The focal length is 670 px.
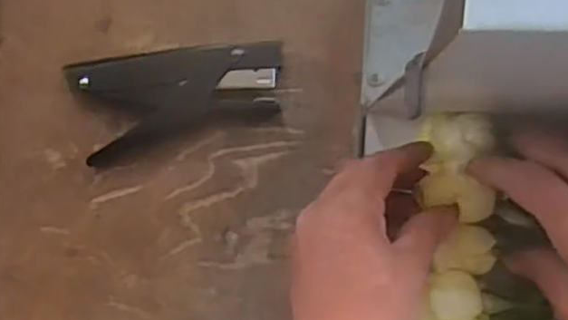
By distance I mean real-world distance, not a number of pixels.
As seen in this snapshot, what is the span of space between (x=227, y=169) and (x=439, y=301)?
166mm

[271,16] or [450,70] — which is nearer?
[450,70]

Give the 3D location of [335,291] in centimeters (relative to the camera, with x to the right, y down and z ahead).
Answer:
(2.5, 6.8, 35.9)

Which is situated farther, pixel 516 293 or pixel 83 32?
pixel 83 32

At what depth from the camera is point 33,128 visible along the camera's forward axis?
482 millimetres

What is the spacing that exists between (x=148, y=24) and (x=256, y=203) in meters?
0.155

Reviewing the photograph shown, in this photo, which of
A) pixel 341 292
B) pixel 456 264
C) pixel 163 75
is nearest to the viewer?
pixel 341 292

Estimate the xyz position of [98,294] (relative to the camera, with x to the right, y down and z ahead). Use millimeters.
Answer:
(-137, 99, 479)

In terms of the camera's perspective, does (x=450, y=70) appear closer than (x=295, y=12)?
Yes

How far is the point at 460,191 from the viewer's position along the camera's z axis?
421mm

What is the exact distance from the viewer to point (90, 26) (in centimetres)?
48.3

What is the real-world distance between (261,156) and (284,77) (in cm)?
5.9

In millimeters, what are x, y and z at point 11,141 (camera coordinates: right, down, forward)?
(-206, -14, 480)

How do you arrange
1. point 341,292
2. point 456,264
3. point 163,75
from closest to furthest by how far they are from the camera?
point 341,292, point 456,264, point 163,75

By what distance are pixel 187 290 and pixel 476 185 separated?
0.207 meters

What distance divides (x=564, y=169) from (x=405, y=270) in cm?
9.6

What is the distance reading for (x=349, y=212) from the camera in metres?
0.371

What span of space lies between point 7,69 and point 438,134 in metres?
0.308

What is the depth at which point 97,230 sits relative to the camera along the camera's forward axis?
18.97 inches

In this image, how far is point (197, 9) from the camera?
48.8 centimetres

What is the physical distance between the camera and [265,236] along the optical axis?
484mm

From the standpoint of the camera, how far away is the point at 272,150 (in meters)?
0.484

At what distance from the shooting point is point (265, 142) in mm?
484
